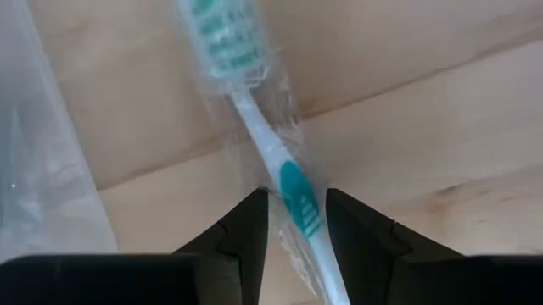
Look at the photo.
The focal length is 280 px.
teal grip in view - Yes.
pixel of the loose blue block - No loose blue block in view.
